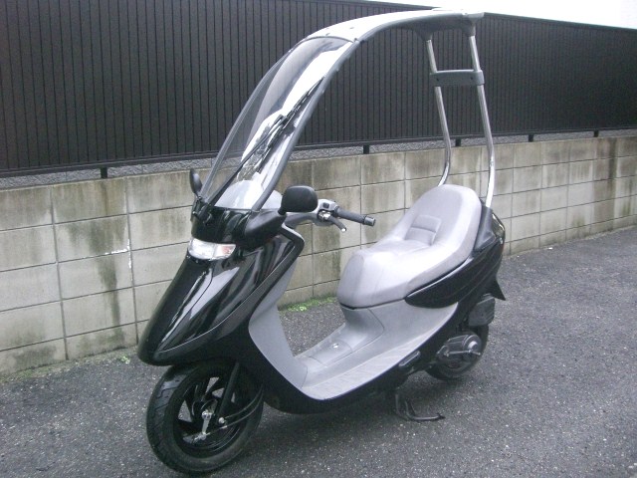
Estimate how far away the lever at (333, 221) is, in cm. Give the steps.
Opposite edges: (317, 213), (346, 228)
Physical size ≈ 11.1 cm
Size in the image = sqrt((346 - 317)^2 + (228 - 213)^2) = 33 px
Focal length ≈ 700 px
Distance = focal length * physical size / size in the image = 700 * 11.1 / 33 = 235.5 cm
